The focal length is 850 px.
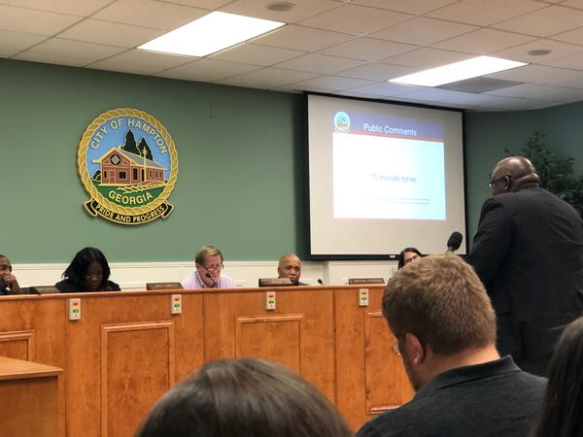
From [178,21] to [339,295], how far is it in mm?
2248

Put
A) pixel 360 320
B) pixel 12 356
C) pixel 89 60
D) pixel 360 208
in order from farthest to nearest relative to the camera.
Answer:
pixel 360 208 → pixel 89 60 → pixel 360 320 → pixel 12 356

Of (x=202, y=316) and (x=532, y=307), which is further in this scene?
(x=202, y=316)

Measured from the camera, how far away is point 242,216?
27.0 ft

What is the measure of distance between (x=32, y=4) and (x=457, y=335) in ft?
15.0

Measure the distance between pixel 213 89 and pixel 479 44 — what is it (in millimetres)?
2650

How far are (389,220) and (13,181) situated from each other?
3.86 m

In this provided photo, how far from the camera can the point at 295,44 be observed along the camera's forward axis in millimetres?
6621

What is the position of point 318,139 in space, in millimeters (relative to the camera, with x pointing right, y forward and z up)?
(269, 8508, 797)

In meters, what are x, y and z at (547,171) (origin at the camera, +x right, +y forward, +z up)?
(2.79, 9.23, 0.51)

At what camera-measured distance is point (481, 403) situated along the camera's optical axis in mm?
1512

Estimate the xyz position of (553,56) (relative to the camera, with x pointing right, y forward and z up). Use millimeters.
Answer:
(2224, 7184, 1374)

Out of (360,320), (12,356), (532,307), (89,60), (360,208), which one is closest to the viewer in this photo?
(532,307)

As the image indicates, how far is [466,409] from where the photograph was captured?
150cm

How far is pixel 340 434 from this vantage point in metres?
0.68

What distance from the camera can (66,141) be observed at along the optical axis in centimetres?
728

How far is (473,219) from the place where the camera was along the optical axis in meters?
9.71

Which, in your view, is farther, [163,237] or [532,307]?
[163,237]

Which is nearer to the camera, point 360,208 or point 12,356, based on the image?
point 12,356

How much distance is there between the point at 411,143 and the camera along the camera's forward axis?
913 cm

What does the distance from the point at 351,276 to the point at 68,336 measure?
4.48m

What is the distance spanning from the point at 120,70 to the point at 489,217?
491cm

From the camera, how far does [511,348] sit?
324 cm
